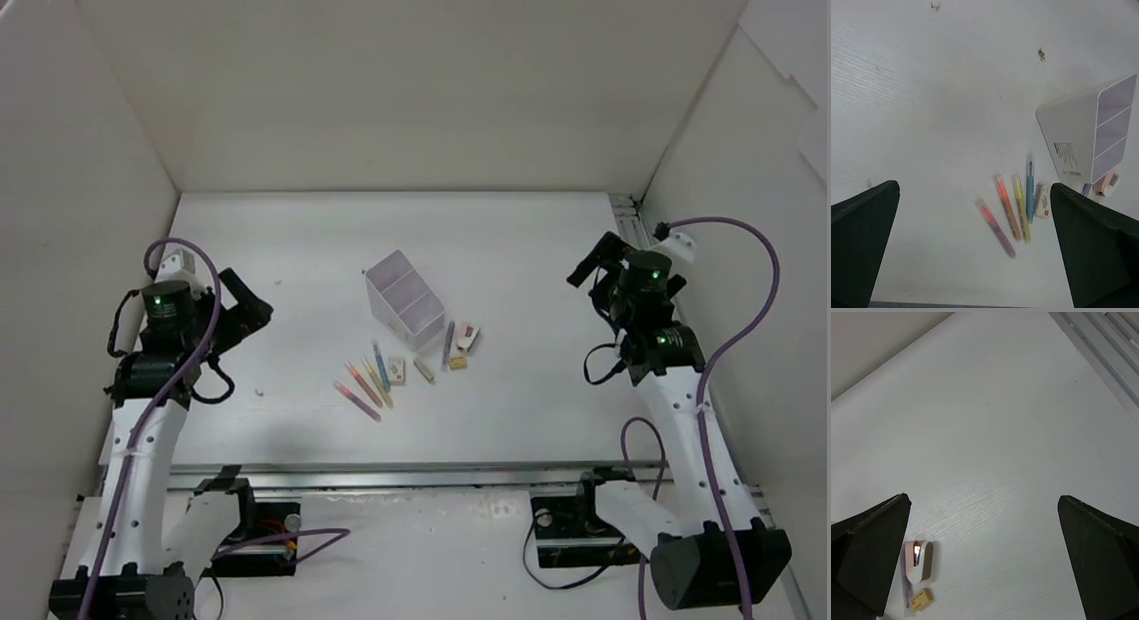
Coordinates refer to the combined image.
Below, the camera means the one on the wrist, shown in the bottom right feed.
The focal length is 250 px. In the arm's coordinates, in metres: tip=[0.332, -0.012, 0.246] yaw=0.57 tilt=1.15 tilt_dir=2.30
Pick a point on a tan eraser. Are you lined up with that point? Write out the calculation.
Tan eraser: pixel (920, 599)
Spot straight below the gripper: (1041, 520)
Gap right in the image ≈ -0.191 m
Gap up in the image ≈ -0.119 m
Image right, in the arm's axes = (cos(yaw), sin(yaw)) = (cos(0.57), sin(0.57)) = (0.842, 0.540)
Image up, in the arm's axes = (-sin(yaw), cos(yaw)) = (-0.540, 0.842)
Move = gap right × image right + gap up × image up = -0.191 × (0.842, 0.540) + (-0.119) × (-0.540, 0.842) = (-0.097, -0.203) m
Target = tip + move = (0.332, -0.012) + (-0.097, -0.203) = (0.235, -0.215) m
Distance to move = √((-0.097)² + (-0.203)²) = 0.225 m
Lined up (within 0.02 m)? 0.225 ≥ 0.02, so no
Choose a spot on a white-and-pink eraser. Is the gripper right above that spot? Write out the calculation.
White-and-pink eraser: pixel (917, 561)
Spot straight below the gripper: (1041, 520)
Gap right in the image ≈ -0.192 m
Gap up in the image ≈ -0.060 m
Image right, in the arm's axes = (cos(yaw), sin(yaw)) = (cos(0.57), sin(0.57)) = (0.842, 0.540)
Image up, in the arm's axes = (-sin(yaw), cos(yaw)) = (-0.540, 0.842)
Move = gap right × image right + gap up × image up = -0.192 × (0.842, 0.540) + (-0.060) × (-0.540, 0.842) = (-0.129, -0.154) m
Target = tip + move = (0.332, -0.012) + (-0.129, -0.154) = (0.203, -0.166) m
Distance to move = √((-0.129)² + (-0.154)²) = 0.201 m
Lined up (within 0.02 m)? 0.201 ≥ 0.02, so no
